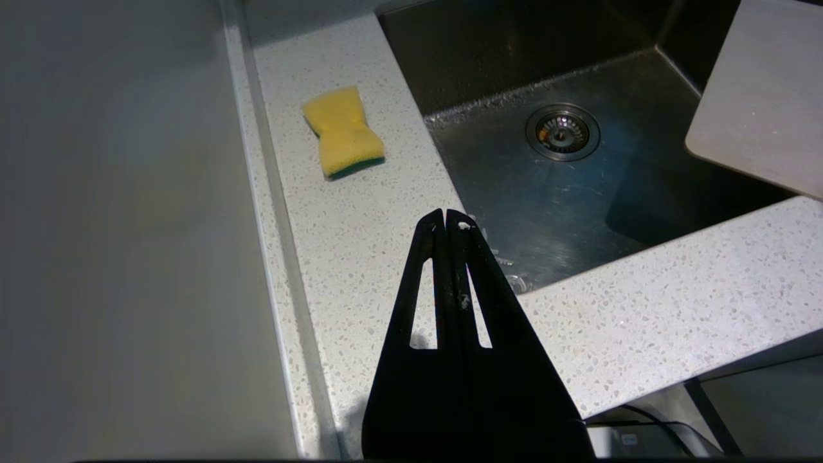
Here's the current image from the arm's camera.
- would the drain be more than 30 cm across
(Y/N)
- N
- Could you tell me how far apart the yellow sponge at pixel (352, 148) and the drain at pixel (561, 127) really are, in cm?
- 37.7 cm
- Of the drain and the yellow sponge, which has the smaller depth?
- the yellow sponge
